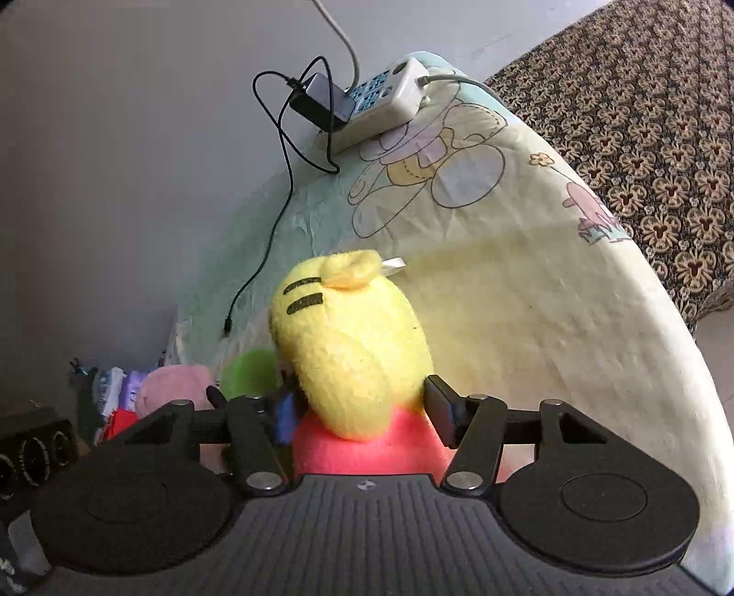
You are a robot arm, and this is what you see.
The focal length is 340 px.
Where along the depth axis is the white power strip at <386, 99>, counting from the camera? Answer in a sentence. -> The z-distance from the camera to the white power strip at <386, 99> is 0.320m.
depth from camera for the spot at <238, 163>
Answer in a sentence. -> The z-distance from the camera to the spot at <238, 163> is 0.535m.
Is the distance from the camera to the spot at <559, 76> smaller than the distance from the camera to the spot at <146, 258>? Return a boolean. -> True
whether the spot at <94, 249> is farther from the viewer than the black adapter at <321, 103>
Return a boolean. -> True
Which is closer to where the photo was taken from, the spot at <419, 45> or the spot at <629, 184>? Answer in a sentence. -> In the comparison between the spot at <419, 45> and the spot at <629, 184>, the closer to the camera is the spot at <629, 184>.
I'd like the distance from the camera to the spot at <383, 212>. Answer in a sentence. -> The distance from the camera to the spot at <383, 212> is 0.296m.
